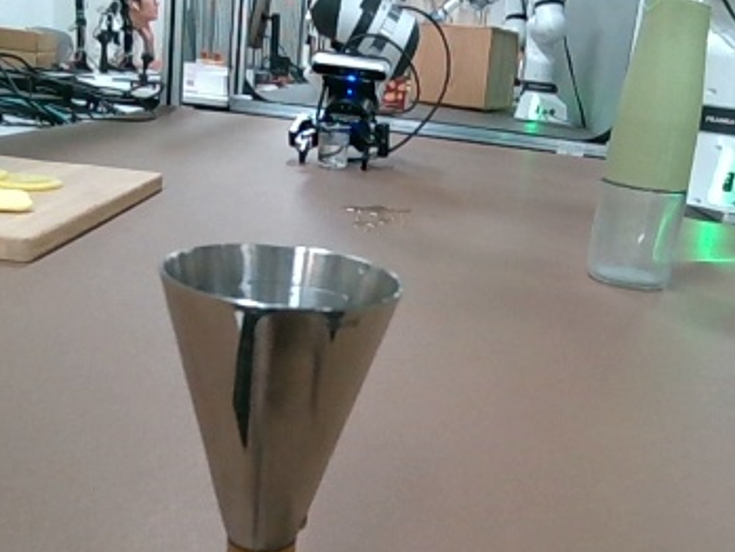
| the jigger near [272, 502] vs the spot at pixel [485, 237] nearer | the jigger near [272, 502] |
